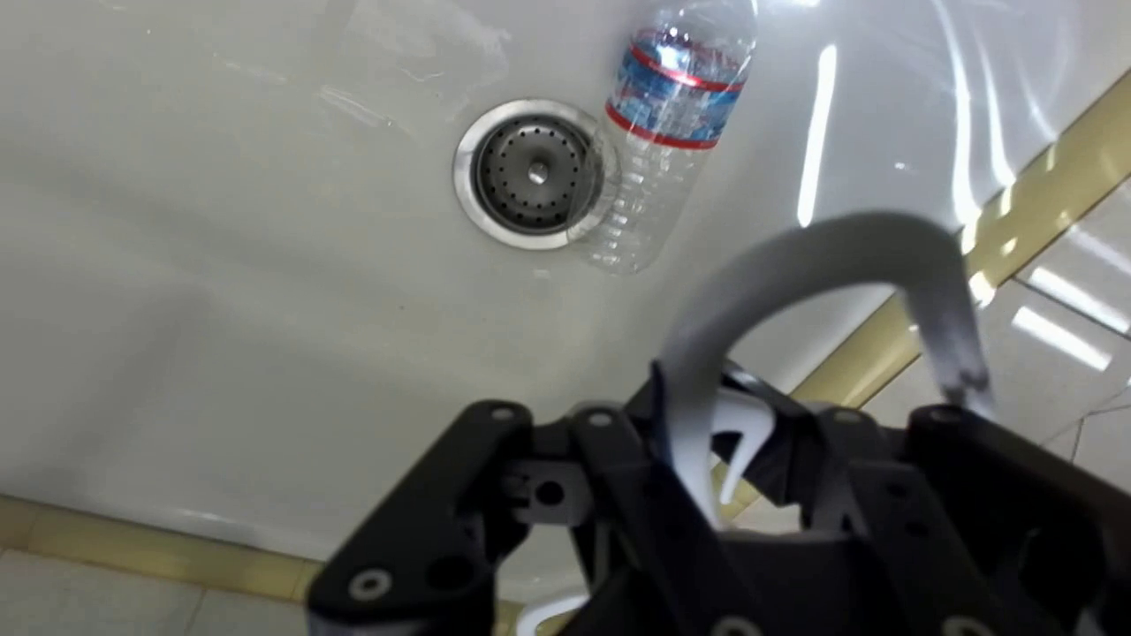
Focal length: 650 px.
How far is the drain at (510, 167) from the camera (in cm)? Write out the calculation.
Real span ≈ 10.1 cm
Edges: (456, 154), (600, 190)
Span in the image = √((600 - 456)² + (190 - 154)²) = 148 px
Depth = focal length × real span / span in the image = 650 × 10.1 / 148 = 44.4 cm
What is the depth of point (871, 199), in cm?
32.3
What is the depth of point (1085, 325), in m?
0.286
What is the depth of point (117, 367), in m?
0.446
